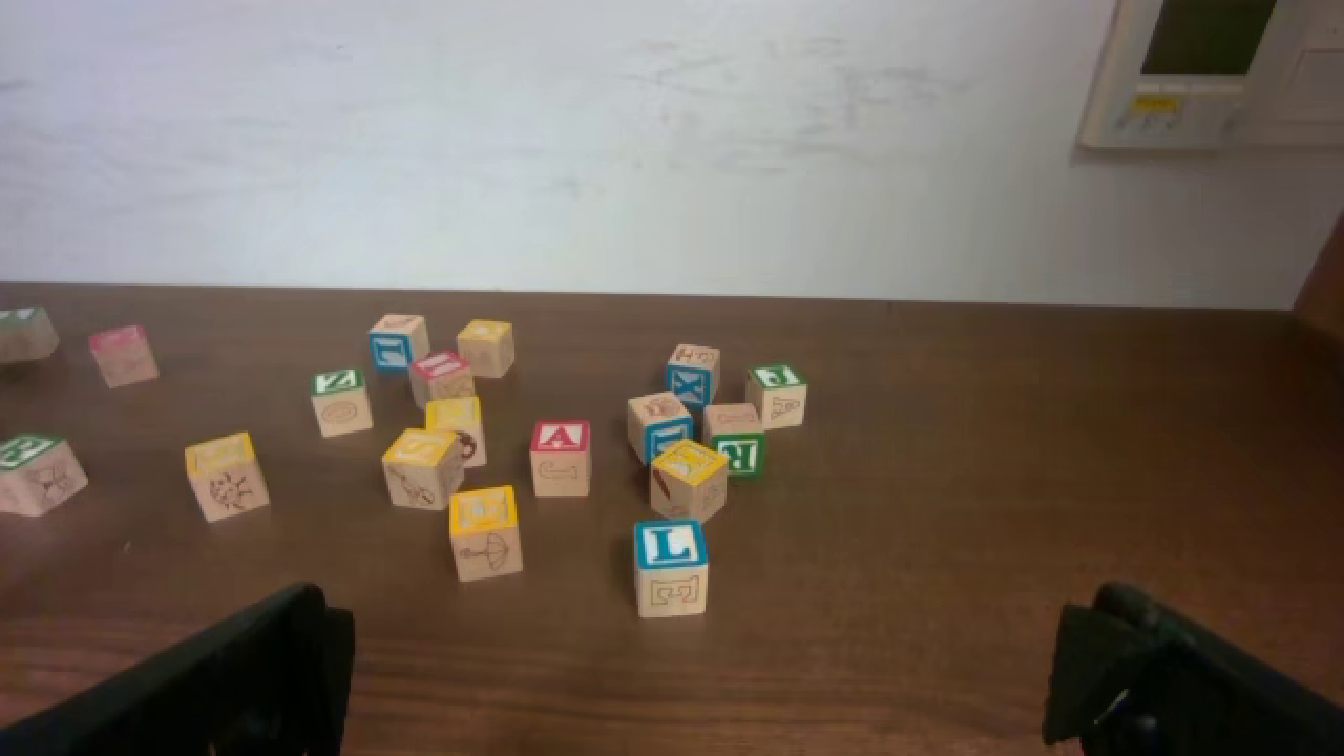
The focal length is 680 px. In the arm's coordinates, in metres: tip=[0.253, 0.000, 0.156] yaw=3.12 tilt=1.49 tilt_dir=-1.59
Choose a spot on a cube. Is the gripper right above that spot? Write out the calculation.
Cube: pixel (559, 454)
Where the gripper would land: below the image
Error right in the image ≈ -0.059 m
Error up in the image ≈ 0.234 m
Image right, in the arm's axes = (cos(yaw), sin(yaw)) = (cos(3.12), sin(3.12)) = (-1.000, 0.022)
Image up, in the arm's axes = (-sin(yaw), cos(yaw)) = (-0.022, -1.000)
Move = error right · image right + error up · image up = -0.059 · (-1.000, 0.022) + 0.234 · (-0.022, -1.000) = (0.054, -0.235) m
New position = tip + move = (0.253, 0.000) + (0.054, -0.235) = (0.307, -0.235) m
Distance to move = √(0.054² + (-0.235)²) = 0.241 m
Lined up (within 0.02 m)? 0.241 ≥ 0.02, so no
